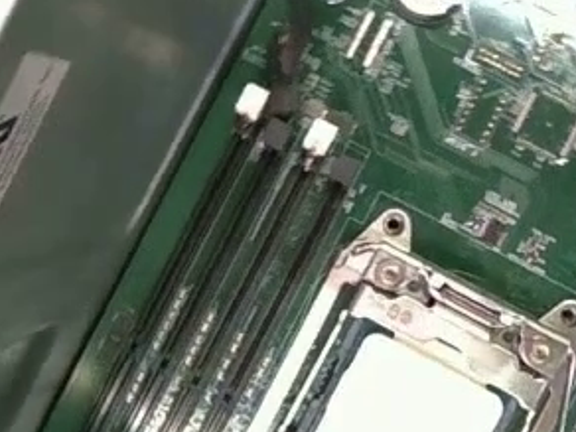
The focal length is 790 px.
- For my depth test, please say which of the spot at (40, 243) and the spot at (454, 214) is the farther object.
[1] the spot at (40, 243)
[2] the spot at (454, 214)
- 2
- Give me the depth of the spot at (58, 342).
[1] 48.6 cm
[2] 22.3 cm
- 2
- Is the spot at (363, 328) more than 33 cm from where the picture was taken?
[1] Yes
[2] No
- 2
